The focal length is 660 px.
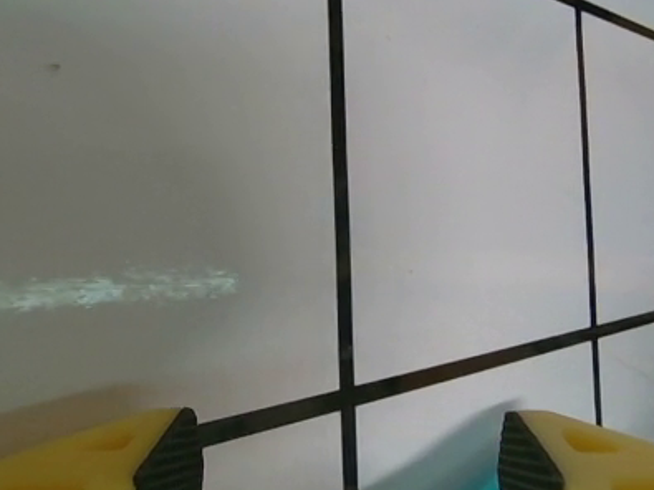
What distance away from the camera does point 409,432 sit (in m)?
0.143

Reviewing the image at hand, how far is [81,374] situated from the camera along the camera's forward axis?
0.318ft

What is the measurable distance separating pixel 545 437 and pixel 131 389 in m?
0.060

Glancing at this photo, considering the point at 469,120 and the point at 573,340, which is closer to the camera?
the point at 469,120

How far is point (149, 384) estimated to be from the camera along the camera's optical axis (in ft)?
0.340

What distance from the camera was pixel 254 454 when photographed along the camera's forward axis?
0.117 metres

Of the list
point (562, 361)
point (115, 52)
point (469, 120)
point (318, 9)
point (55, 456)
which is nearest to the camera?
point (55, 456)

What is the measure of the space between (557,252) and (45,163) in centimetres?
13.9

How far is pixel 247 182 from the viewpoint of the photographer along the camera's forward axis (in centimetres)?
11.6

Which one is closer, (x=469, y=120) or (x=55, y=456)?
(x=55, y=456)

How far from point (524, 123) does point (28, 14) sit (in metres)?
0.127

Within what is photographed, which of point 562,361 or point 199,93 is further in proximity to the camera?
point 562,361

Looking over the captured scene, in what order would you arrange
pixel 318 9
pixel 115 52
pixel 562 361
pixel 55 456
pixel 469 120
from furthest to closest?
1. pixel 562 361
2. pixel 469 120
3. pixel 318 9
4. pixel 115 52
5. pixel 55 456

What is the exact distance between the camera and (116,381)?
0.329 ft

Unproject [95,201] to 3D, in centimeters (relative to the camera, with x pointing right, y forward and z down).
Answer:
(-3.5, 9.8, -0.7)

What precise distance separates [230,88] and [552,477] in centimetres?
7.9

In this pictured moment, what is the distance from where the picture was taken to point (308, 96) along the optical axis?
125 millimetres

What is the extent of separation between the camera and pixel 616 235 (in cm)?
20.8

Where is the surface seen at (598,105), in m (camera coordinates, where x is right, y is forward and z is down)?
(0.086, 0.203, -0.044)

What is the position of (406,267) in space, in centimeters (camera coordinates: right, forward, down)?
(1.7, 14.3, 0.5)

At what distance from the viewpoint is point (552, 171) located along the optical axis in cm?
18.3

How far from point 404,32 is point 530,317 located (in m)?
0.082

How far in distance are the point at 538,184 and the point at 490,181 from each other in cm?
2.2
